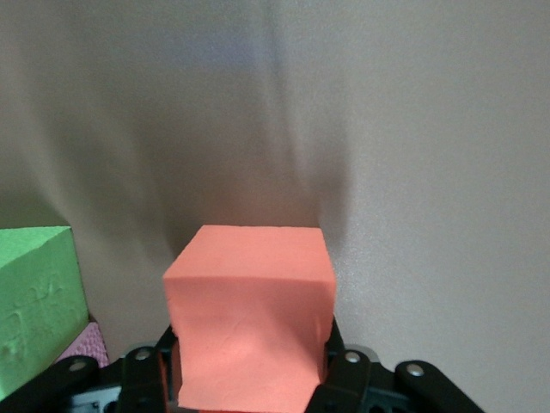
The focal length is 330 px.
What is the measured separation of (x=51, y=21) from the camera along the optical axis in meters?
0.143

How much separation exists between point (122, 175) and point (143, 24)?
6.9 cm

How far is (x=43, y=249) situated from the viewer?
0.506ft

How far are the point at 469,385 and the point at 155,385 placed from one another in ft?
0.652

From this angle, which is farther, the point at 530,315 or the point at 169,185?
the point at 530,315

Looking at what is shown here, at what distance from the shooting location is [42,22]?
143mm

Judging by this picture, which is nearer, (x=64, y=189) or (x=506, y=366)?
(x=64, y=189)

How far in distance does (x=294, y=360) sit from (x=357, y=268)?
2.76 inches

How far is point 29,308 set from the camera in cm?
14.6

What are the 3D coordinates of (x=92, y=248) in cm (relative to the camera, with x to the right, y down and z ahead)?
(-9.9, 2.0, 17.6)

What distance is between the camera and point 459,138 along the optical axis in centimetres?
15.8

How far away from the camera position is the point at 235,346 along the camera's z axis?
0.402 ft

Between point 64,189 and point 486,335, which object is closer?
point 64,189

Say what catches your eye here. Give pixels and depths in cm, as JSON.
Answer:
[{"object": "matte orange foam cube", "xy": [249, 315], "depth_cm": 11.8}]

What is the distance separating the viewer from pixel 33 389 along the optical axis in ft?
0.308

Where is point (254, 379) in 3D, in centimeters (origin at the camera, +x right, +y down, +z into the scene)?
(-0.9, 6.5, 12.7)

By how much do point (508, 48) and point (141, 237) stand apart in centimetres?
19.5

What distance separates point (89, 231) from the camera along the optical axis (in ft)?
0.569
